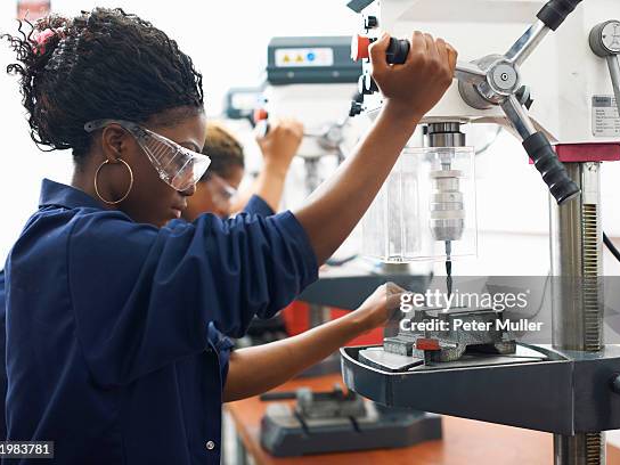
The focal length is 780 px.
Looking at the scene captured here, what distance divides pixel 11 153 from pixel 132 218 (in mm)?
2527

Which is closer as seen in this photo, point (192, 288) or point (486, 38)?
point (192, 288)

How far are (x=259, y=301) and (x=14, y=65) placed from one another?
1.84 ft

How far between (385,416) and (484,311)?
79 cm

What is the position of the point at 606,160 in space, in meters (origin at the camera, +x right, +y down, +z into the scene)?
(0.39, -0.09, 1.01)

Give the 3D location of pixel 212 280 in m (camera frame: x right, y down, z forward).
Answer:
(-0.10, 0.05, 0.82)

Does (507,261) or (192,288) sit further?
(507,261)

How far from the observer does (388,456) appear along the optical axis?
62.2 inches

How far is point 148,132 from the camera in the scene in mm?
1005

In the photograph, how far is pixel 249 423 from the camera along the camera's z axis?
1910mm

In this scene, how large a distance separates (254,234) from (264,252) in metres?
0.02

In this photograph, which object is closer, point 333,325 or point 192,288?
point 192,288

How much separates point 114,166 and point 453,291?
1.57 ft

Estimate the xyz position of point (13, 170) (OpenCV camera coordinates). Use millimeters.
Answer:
(-1275, -267, 3357)

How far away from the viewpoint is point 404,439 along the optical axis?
1.63 metres

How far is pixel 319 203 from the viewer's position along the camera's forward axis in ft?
2.76

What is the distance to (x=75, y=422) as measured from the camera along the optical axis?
933mm

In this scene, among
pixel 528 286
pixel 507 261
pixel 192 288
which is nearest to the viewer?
pixel 192 288

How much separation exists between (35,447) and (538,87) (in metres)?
0.76

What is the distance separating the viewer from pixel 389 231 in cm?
119

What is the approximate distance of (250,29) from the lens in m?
3.29

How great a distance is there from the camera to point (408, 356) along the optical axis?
972 millimetres

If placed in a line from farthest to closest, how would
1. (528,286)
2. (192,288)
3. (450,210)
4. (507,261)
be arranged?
(507,261) > (528,286) > (450,210) > (192,288)
